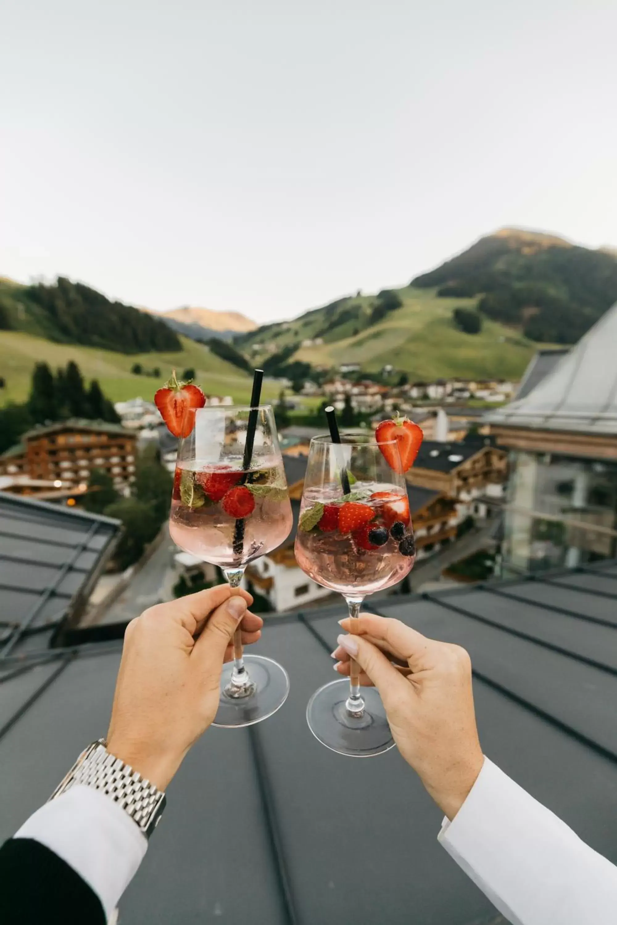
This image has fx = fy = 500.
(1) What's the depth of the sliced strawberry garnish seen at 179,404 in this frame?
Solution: About 38.3 cm.
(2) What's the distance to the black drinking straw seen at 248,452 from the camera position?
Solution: About 37.8 cm.
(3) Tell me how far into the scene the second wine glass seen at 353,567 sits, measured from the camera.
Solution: About 35.1 cm.
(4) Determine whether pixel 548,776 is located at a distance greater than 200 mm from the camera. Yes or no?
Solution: Yes.
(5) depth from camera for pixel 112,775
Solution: About 24.0 cm.
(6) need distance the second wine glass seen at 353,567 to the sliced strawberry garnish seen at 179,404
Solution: About 17.9 cm.
